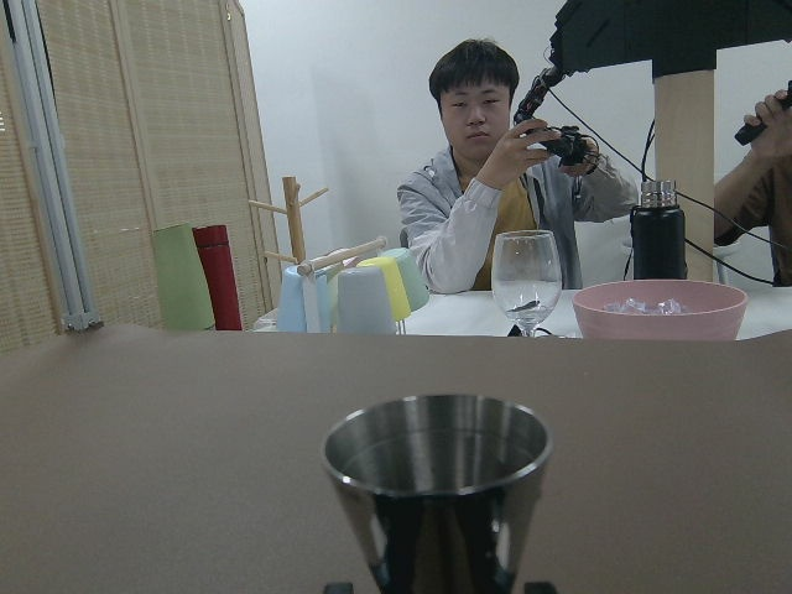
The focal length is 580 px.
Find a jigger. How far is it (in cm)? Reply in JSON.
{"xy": [436, 475], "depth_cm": 14.0}
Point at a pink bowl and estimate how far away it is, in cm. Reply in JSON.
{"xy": [688, 324], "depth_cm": 61.0}
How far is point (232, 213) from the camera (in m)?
1.866
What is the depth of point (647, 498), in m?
0.287
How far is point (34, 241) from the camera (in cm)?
118.0
